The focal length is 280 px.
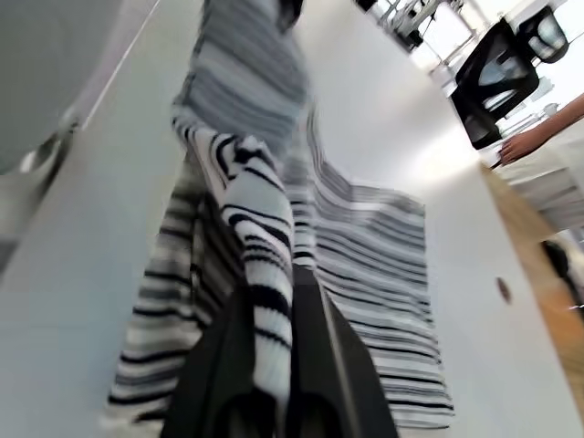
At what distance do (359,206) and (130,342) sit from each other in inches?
8.60

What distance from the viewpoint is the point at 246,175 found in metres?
0.079

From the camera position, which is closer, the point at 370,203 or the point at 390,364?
the point at 390,364

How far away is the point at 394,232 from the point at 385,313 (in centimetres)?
9.4

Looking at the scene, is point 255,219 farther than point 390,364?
No

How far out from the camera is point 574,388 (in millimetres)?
375

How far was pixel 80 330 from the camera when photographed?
0.130m

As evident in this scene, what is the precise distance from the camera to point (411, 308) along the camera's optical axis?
0.251 m

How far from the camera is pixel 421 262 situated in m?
0.292

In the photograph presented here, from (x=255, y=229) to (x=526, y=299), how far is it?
0.496 metres

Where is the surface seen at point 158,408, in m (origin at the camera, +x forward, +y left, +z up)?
(0.117, 0.056, -0.071)

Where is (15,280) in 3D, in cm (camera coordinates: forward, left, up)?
(12.4, 12.5, -1.9)

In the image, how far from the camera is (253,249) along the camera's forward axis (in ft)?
0.229

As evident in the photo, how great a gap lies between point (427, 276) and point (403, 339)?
0.289ft

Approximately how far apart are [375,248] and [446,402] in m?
0.136

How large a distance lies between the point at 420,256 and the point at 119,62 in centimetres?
31.5

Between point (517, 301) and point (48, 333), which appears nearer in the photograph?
point (48, 333)

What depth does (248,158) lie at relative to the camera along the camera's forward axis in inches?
3.20

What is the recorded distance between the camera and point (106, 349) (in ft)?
0.430

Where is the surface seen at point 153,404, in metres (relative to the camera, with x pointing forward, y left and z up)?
(0.118, 0.058, -0.070)

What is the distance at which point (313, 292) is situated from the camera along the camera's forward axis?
7.0 centimetres

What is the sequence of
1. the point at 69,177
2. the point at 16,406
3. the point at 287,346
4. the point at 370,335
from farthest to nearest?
the point at 370,335 → the point at 69,177 → the point at 16,406 → the point at 287,346

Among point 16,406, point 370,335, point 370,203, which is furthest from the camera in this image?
point 370,203
